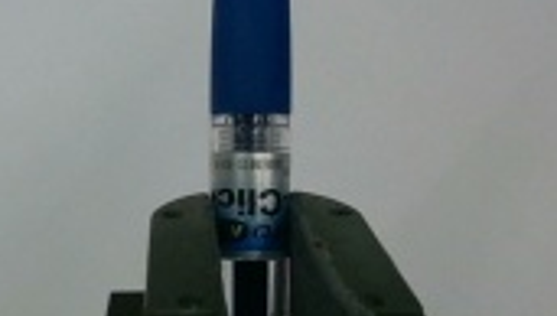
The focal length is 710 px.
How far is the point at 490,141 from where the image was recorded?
243 mm

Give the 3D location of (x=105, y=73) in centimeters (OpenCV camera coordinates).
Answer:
(-6.3, -3.0, 25.3)

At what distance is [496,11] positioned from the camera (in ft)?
0.92

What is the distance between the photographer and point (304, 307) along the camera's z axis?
3.50 inches

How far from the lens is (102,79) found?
0.25 metres

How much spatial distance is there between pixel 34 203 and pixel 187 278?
0.16 metres

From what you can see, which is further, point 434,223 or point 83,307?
point 434,223

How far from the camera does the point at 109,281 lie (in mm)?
206

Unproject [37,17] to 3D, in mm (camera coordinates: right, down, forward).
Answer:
(-93, -54, 267)

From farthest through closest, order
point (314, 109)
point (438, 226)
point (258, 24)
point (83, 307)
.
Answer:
point (314, 109)
point (438, 226)
point (83, 307)
point (258, 24)

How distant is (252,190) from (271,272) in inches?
0.46

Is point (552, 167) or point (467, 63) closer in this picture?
point (552, 167)

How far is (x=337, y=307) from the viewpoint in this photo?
0.255 ft

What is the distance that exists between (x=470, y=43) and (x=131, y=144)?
0.418 ft

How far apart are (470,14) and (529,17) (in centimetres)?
2.1

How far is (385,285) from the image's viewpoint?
0.08 metres

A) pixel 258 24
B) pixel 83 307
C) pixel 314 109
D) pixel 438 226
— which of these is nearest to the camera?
pixel 258 24

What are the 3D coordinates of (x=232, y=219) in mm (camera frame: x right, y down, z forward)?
(-6, 8, 94)

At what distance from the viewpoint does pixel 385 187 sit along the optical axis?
23.0 cm

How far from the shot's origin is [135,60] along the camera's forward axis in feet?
0.84

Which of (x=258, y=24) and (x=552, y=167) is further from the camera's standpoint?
(x=552, y=167)

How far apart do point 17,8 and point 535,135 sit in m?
0.19

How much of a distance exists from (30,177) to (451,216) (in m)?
0.14
